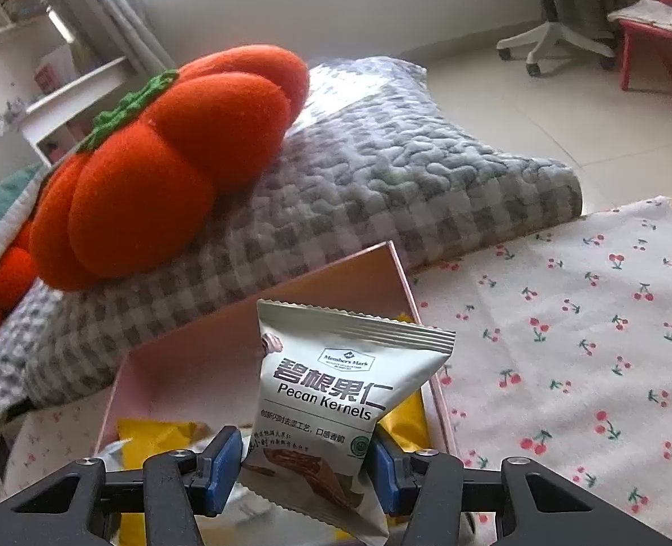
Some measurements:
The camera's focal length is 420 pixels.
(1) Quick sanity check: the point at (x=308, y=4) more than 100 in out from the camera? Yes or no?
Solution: No.
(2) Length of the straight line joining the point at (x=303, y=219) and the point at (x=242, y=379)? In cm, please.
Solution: Around 13.9 cm, point to point.
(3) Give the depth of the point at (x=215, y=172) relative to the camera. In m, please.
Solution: It's 0.338 m away.
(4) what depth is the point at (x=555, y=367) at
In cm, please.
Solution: It's 22.4 cm away.
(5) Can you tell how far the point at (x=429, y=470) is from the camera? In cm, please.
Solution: Estimated at 8.4 cm.
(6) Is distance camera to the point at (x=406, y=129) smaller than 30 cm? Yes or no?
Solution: No.
